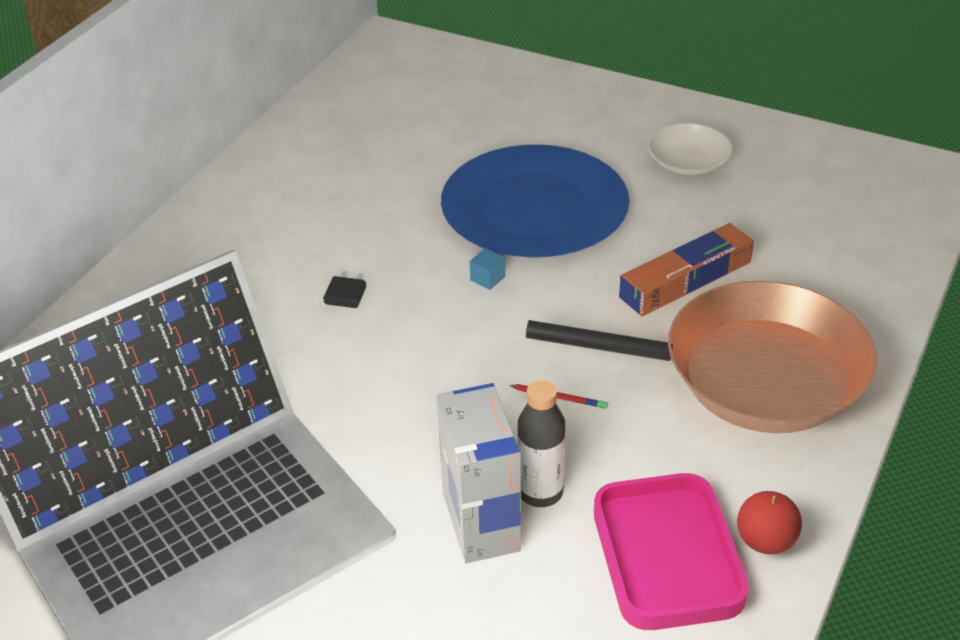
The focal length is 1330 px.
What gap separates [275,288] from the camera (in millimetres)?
1722

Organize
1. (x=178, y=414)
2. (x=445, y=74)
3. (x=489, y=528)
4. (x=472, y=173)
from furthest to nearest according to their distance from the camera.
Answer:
(x=445, y=74), (x=472, y=173), (x=178, y=414), (x=489, y=528)

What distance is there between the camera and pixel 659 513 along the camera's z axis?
1.424m

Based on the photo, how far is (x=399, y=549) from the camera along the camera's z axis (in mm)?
1400

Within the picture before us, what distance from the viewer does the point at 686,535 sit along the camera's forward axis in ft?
4.597

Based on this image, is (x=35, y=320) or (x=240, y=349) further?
(x=35, y=320)

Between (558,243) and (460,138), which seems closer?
(558,243)

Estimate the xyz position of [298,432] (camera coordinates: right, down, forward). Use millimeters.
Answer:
(-206, 128, 1513)

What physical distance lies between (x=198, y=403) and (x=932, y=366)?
67.12 inches

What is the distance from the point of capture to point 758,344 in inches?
63.61

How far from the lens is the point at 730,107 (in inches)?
79.25

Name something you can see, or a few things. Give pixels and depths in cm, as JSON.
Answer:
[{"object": "laptop", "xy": [170, 467], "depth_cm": 146.9}, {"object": "block", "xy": [487, 269], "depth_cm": 168.9}]

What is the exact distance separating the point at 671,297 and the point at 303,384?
18.59 inches

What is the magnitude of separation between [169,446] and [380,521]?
252 millimetres

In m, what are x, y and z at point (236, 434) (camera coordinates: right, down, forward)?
(-0.275, 0.129, 1.504)

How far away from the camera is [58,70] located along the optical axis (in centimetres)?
159.4

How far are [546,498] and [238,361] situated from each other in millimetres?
376

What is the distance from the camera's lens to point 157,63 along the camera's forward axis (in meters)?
1.761
